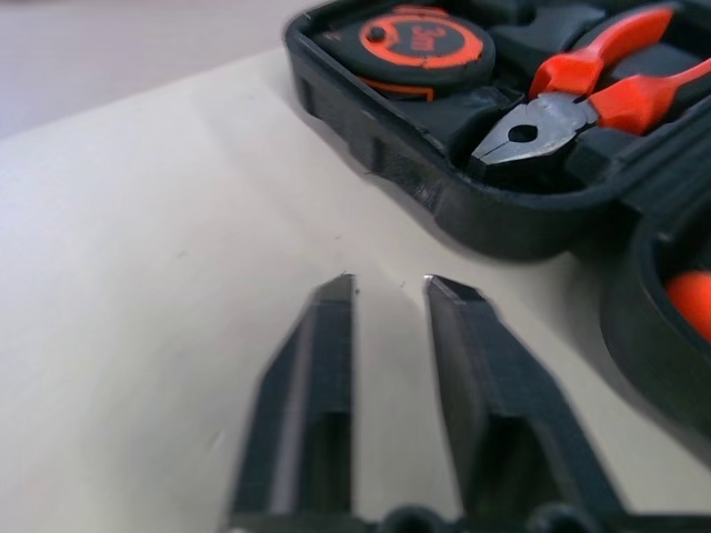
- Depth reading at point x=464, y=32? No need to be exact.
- 17 cm.
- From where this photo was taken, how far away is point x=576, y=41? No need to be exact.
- 17 cm.
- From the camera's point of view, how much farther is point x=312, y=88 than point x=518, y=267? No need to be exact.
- 3 cm.
